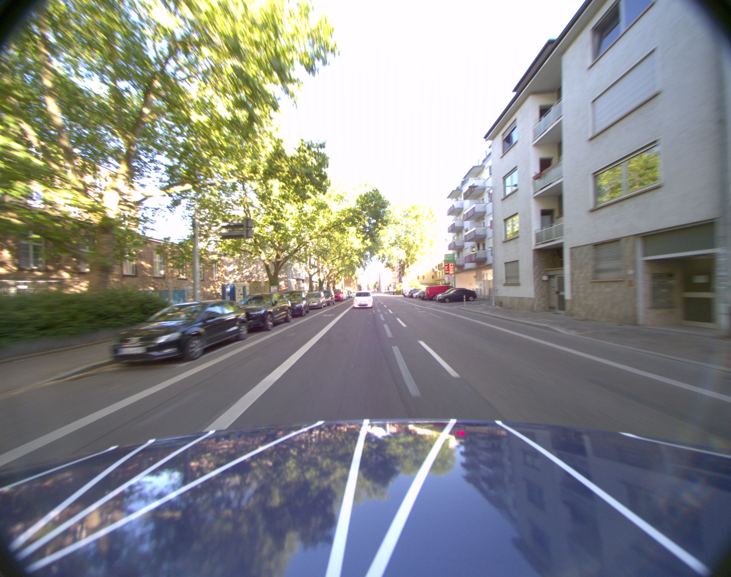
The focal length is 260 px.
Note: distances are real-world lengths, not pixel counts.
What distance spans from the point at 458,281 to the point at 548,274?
30.5m

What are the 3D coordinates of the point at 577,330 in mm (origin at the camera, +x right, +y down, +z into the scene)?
(7707, 1448, 9416)

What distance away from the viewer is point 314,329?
11444mm

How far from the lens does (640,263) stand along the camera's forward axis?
8.62 metres

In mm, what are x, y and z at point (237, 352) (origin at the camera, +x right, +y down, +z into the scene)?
(-3799, 1798, 7533)

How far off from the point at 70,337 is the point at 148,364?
398 cm

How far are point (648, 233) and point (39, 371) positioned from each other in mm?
16989

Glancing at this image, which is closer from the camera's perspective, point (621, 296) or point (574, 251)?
point (621, 296)

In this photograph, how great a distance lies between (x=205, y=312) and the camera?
719 centimetres

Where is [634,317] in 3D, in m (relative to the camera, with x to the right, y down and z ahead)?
(9.12, 0.89, 8.75)

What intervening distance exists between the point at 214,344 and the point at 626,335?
1274 centimetres

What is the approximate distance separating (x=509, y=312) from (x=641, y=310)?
6638mm

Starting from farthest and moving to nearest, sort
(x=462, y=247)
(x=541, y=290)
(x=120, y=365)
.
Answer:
(x=462, y=247) > (x=541, y=290) > (x=120, y=365)

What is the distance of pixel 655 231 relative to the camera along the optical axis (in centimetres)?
803

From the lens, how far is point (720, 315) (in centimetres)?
648

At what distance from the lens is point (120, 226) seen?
8.37 m

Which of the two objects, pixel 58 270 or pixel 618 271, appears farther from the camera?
pixel 58 270

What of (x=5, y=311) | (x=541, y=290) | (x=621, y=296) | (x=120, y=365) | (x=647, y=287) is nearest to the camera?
(x=120, y=365)

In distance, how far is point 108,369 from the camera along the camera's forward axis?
5.29 m

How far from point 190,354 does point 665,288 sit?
14525 millimetres

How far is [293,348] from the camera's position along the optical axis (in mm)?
7791

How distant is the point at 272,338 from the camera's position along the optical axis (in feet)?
31.4

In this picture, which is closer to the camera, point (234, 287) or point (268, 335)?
point (268, 335)
